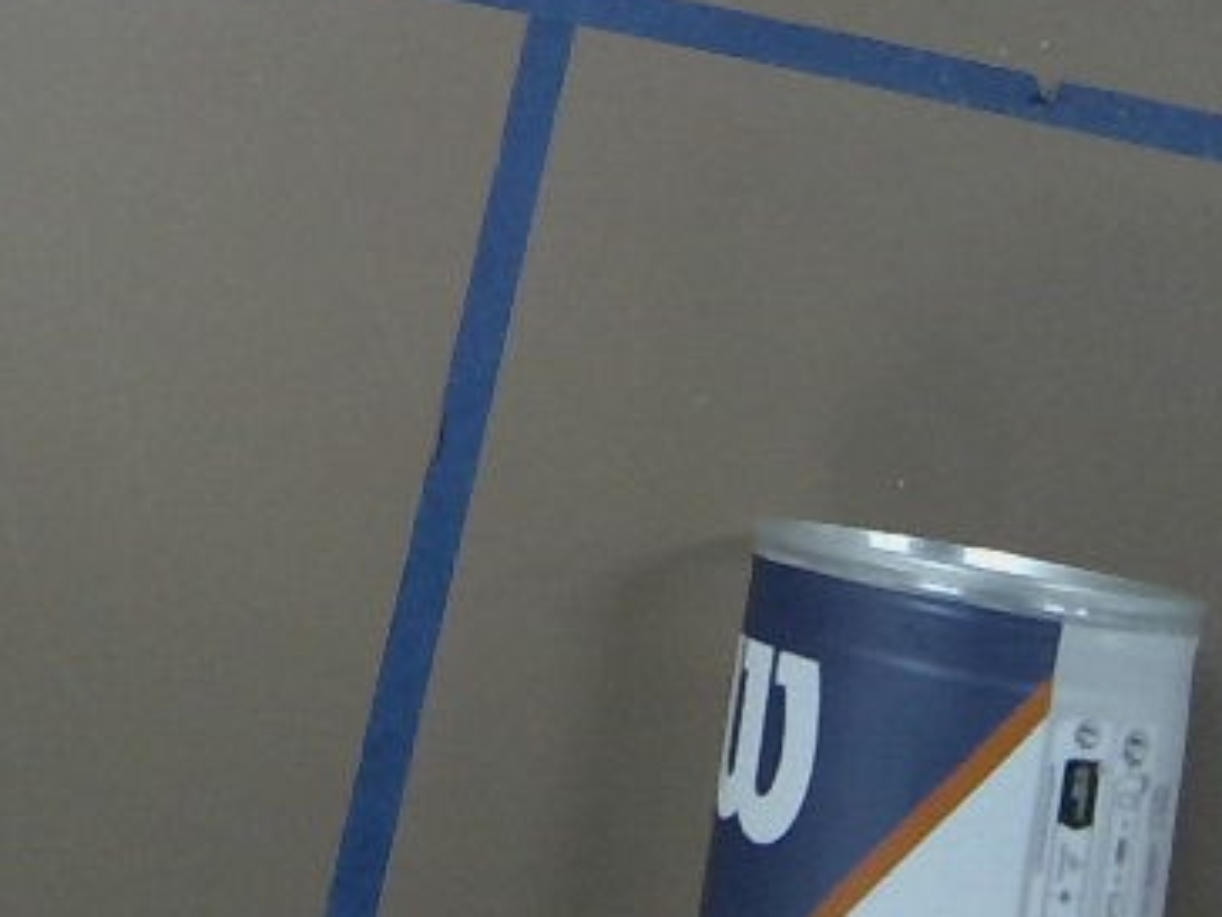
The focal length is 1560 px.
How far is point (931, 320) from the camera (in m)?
0.319
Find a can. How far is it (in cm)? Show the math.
Position in the image: (955, 713)
Edge pixels: (720, 772), (1170, 830)
Span in pixels = √((1170 − 720)² + (830 − 772)²) = 454 px
Physical span ≈ 7.1 cm
Depth = focal length × physical span / span in pixels = 1560 × 7.1 / 454 = 24.4 cm
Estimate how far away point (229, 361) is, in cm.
32.2
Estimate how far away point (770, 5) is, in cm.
32.8
